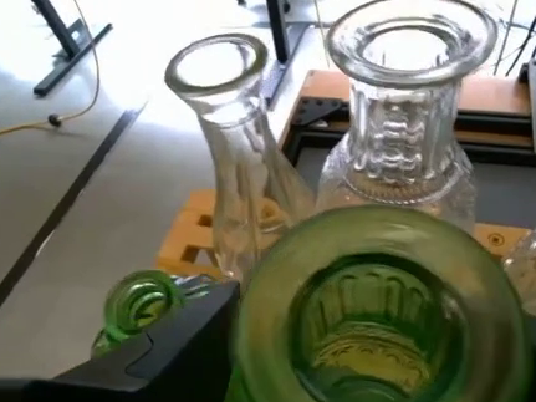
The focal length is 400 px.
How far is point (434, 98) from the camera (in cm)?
12.0
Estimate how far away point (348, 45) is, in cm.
12.0
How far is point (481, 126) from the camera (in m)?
0.493
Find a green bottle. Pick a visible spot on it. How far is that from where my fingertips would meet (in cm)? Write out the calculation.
Where the fingertips would meet: at (340, 298), depth ≈ 11.0 cm
Green bottle: at (383, 355), depth ≈ 7.7 cm
Forward = object depth − fingertip depth = 7.7 − 11.0 = -3.3 cm
Right of the fingertips ≈ 0.5 cm
Down from the fingertips ≈ 0.5 cm
Straight-line distance = √(forward² + right² + down²) = √((-3.3)² + 0.5² + 0.5²) = 3.4 cm
